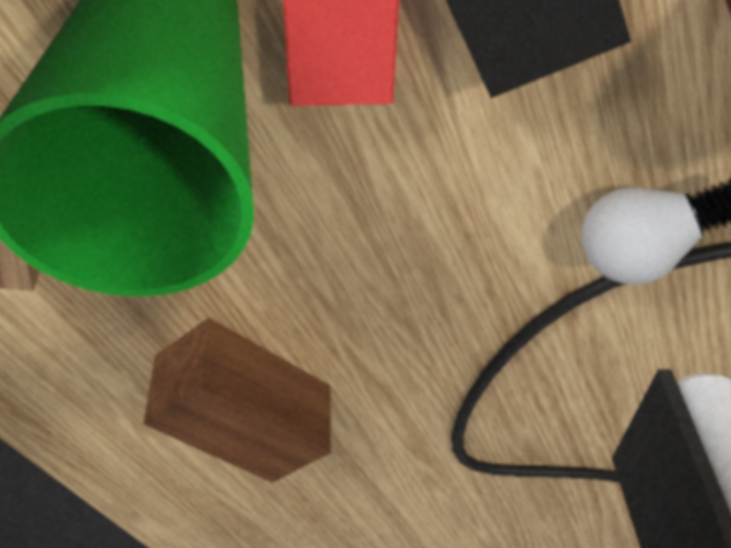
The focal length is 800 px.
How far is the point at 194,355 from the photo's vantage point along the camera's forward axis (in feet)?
1.16

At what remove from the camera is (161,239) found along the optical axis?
216mm

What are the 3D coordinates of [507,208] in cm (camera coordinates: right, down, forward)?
(5.5, -2.6, 31.7)

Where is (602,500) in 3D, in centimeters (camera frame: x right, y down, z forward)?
(14.3, 13.7, 50.7)

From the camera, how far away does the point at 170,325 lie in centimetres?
36.4

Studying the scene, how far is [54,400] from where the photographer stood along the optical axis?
1.335 feet

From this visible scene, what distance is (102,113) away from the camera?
23.4 centimetres

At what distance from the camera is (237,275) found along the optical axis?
13.39 inches

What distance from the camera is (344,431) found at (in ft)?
1.44

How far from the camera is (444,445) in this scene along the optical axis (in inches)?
17.80
